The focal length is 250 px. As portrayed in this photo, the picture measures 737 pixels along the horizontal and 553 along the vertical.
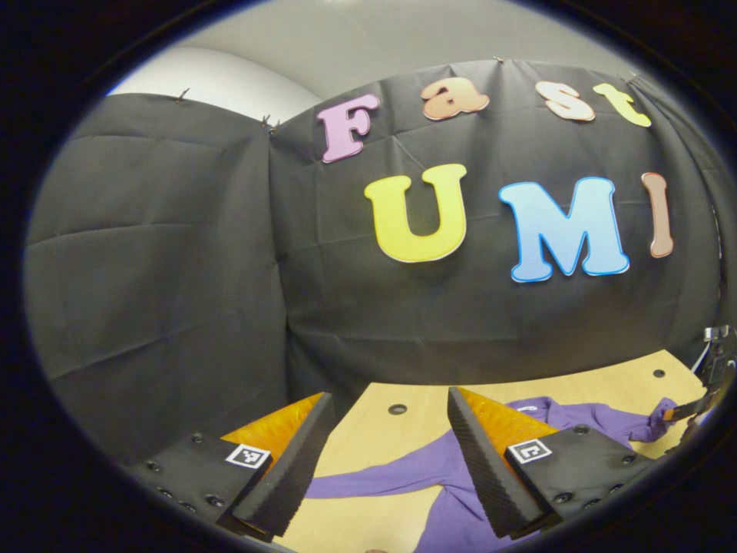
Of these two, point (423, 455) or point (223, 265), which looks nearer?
point (423, 455)

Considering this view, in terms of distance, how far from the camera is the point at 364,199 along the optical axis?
34.17 inches

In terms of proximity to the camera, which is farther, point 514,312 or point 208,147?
point 208,147

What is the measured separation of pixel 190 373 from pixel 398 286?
82.3 cm

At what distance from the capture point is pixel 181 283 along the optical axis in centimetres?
69.0

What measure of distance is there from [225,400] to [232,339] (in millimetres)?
284

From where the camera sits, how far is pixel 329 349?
95.9cm

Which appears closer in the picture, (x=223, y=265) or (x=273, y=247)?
(x=223, y=265)

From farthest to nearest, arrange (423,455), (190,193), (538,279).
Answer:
(190,193), (538,279), (423,455)

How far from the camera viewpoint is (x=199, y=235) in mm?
787

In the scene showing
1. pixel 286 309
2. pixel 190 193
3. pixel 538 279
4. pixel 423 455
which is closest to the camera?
pixel 423 455

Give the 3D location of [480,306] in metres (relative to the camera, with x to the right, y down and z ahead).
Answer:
(0.339, 0.104, 0.687)

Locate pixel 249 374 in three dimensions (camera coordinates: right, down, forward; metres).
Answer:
(-0.503, 0.450, 0.857)

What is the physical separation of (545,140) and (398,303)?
2.750ft

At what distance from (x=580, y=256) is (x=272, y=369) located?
50.34 inches

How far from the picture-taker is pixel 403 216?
79.7cm

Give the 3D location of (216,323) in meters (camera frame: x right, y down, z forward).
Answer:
(-0.583, 0.196, 0.790)

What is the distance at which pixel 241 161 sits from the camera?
0.995 metres

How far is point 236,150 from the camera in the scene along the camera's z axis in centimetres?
96.6

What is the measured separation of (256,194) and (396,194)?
2.394 ft

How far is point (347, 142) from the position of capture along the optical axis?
0.929 m

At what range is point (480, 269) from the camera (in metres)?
0.682

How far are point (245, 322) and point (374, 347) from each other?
54.3 centimetres
